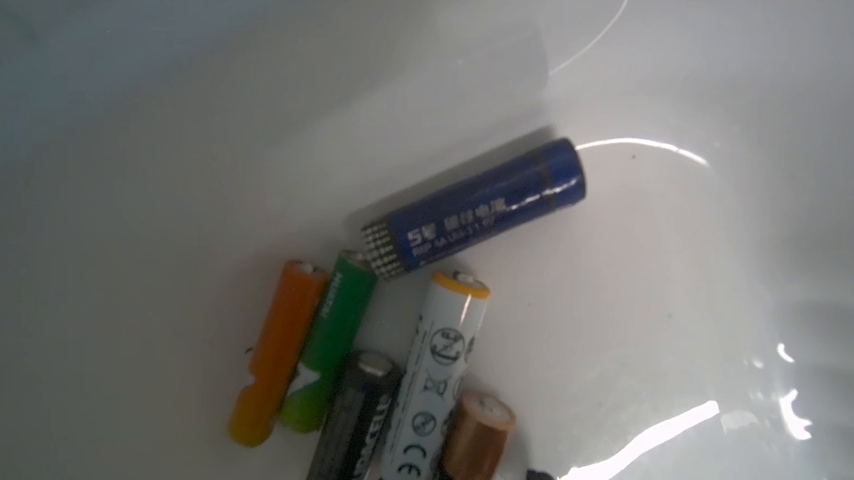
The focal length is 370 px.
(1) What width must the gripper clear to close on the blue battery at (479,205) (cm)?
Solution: 1.3 cm
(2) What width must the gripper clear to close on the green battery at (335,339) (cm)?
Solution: 1.0 cm
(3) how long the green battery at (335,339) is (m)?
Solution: 0.043 m
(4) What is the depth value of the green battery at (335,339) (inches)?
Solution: 3.4 in
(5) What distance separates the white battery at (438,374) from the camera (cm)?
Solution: 8.3 cm
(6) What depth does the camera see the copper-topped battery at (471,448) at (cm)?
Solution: 8.4 cm
